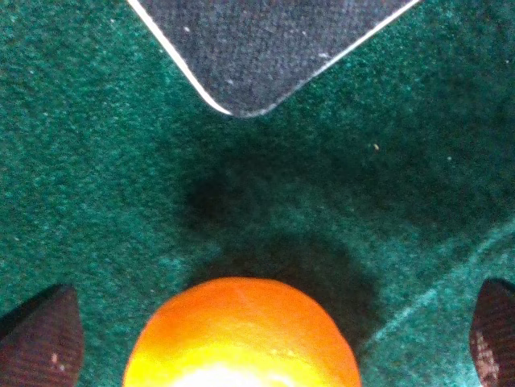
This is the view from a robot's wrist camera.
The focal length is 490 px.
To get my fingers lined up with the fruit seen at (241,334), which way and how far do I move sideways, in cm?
Something like 0.9 cm left.
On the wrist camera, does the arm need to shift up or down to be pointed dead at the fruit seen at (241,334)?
Looks like down.
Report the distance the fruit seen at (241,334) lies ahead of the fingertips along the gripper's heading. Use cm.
0.6 cm more.
